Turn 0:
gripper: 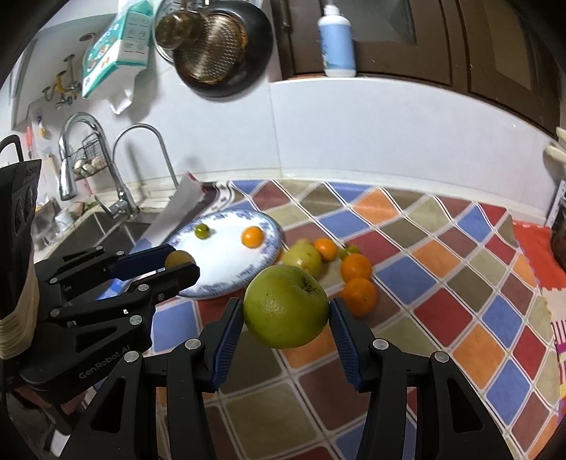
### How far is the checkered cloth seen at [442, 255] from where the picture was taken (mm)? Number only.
284

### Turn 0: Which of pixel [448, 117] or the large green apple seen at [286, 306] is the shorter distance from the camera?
large green apple seen at [286, 306]

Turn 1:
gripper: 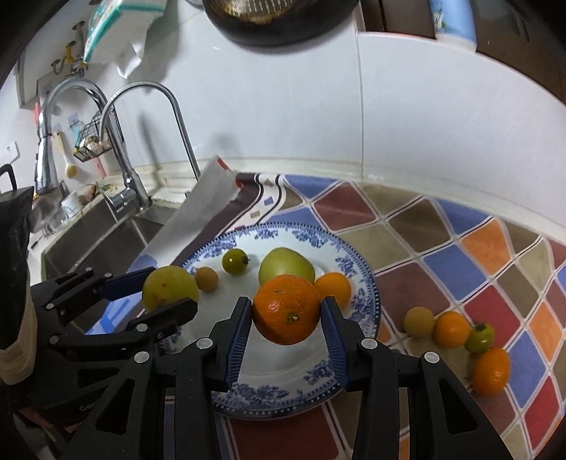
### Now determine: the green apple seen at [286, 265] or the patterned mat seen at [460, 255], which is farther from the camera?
patterned mat

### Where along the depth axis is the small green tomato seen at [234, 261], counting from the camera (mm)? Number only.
225

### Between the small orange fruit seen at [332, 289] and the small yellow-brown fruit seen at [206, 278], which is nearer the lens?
small orange fruit

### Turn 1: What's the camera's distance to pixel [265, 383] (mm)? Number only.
141

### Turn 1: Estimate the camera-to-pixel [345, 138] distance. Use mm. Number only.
263

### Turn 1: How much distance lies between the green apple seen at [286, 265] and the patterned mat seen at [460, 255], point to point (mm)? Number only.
220

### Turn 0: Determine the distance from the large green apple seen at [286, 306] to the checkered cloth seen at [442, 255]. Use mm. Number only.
308

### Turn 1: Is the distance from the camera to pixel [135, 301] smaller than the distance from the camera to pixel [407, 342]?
no

